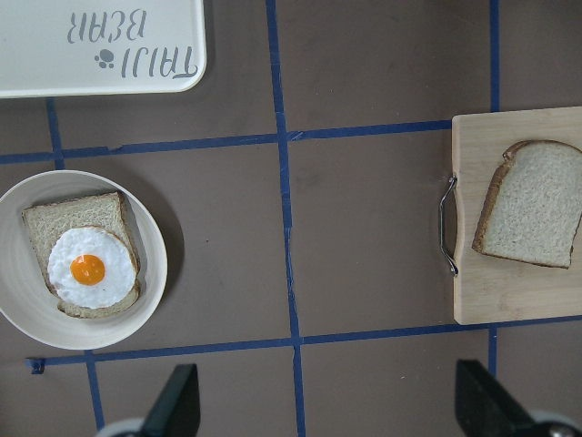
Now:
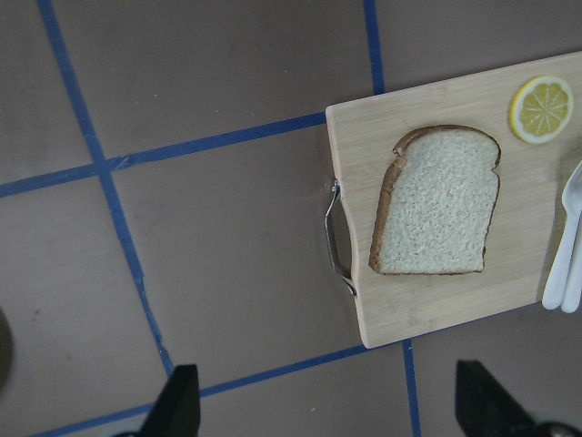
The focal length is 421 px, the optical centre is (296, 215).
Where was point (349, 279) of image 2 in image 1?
[452, 259]
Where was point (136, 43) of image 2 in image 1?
[327, 53]
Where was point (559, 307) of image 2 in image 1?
out of view
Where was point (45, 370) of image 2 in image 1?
[199, 291]
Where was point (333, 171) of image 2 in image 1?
[451, 166]
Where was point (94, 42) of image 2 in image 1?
[299, 49]
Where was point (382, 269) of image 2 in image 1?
[484, 250]
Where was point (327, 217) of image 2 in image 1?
[442, 202]
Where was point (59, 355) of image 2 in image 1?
[213, 281]
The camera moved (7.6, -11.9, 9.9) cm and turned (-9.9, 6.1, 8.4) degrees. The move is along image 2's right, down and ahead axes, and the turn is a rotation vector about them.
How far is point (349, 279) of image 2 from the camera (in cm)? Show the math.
In image 1: (452, 259)
Lens distortion: small
Without the rotation = (452, 259) rotated by (9.9, -6.1, -8.4) degrees = (402, 167)
Shift in y = 167 − 279 = -112 px
Pixels from centre = 167 − 215 = -48 px
Depth = (focal length × move down − pixels from centre × move ahead) / shift = (421 × (-11.9) − (-48) × 9.9) / (-112) = (-5009.9 − (-475.2)) / (-112) = -4534.7 / (-112) = 40.5 cm
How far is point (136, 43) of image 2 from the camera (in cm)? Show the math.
In image 1: (327, 53)
Lens distortion: small
Without the rotation = (327, 53) rotated by (9.9, -6.1, -8.4) degrees = (251, -37)
Shift in x = 251 − 136 = 115 px
Pixels from centre = 251 − 296 = -45 px
Depth = (focal length × move right − pixels from centre × move ahead) / shift = (421 × 7.6 − (-45) × 9.9) / 115 = (3199.6 − (-445.5)) / 115 = 3645.1 / 115 = 31.7 cm
